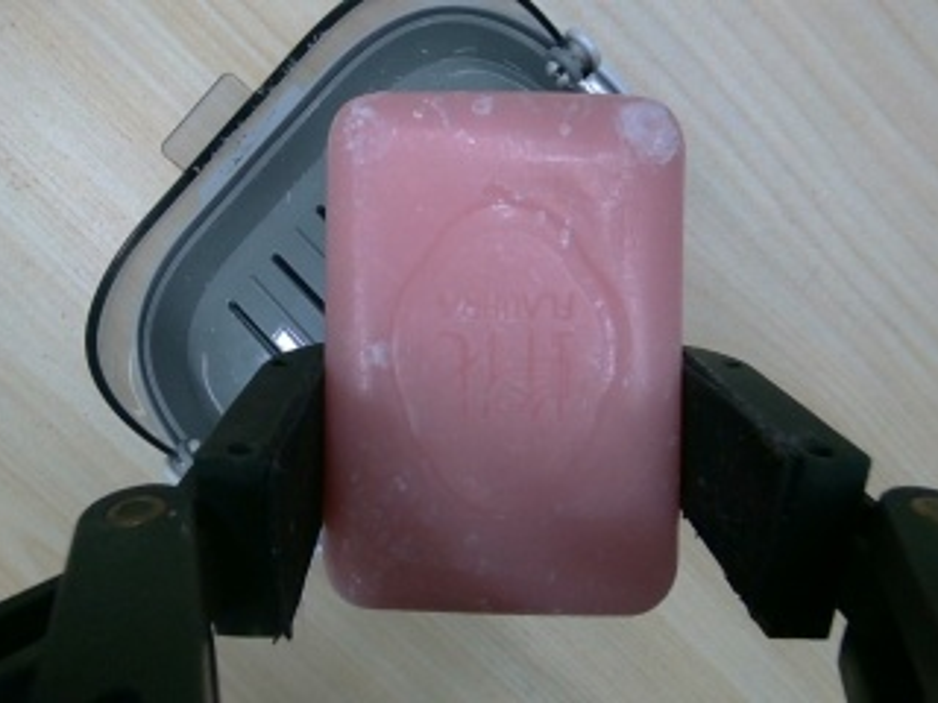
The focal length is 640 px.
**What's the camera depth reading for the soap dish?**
16.1 centimeters

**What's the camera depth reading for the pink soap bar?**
8.5 centimeters

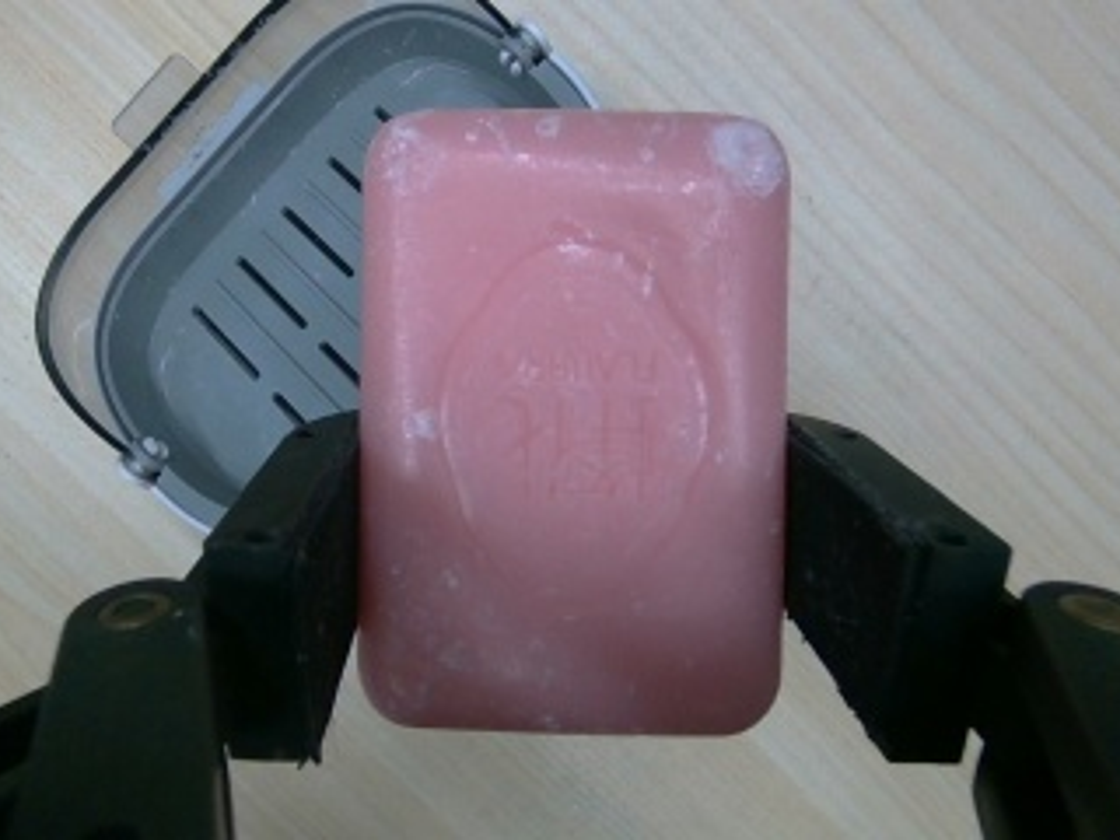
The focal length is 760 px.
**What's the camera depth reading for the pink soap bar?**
8.6 centimeters

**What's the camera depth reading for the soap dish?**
18.6 centimeters

